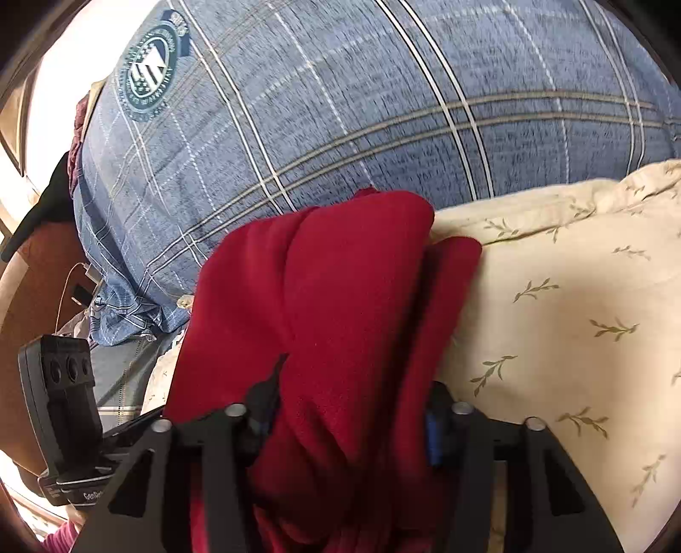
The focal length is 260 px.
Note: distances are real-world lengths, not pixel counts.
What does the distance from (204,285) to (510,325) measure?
201mm

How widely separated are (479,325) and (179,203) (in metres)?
0.307

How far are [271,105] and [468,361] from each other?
0.222m

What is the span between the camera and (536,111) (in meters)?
0.106

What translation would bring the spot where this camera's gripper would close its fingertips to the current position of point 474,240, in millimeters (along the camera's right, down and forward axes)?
(76, -66, 11)

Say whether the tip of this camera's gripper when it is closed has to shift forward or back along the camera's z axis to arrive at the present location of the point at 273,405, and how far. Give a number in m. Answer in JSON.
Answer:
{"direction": "back", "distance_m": 0.043}

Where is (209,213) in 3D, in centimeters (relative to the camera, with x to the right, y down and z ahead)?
(-14.3, -8.1, 23.7)

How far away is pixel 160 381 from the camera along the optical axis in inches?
11.45

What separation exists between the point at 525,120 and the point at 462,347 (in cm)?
15.4

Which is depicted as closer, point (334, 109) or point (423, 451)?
point (423, 451)

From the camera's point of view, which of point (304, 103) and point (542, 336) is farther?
point (304, 103)

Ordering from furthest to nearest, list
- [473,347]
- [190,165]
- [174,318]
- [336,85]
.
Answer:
[174,318], [190,165], [336,85], [473,347]

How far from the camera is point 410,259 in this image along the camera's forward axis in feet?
0.353

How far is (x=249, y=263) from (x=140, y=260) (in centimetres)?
31.9

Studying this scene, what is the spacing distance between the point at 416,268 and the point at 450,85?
13.0cm

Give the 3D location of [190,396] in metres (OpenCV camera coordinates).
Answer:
(-0.103, 0.070, 0.141)

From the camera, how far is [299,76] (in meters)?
0.143

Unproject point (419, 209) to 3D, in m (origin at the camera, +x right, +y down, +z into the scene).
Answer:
(0.036, -0.040, 0.121)

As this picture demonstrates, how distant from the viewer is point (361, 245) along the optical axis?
117 mm

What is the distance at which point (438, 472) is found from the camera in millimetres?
71

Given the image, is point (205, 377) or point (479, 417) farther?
point (205, 377)

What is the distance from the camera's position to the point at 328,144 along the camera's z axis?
17.0cm

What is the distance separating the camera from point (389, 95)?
0.136m

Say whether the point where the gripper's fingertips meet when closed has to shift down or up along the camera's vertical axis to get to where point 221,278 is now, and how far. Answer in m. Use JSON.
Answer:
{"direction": "up", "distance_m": 0.045}

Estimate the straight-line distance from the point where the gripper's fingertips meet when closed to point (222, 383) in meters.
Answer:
0.079

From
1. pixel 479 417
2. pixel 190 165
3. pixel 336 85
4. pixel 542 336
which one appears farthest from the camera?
pixel 190 165

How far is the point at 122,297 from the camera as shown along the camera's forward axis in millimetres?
383
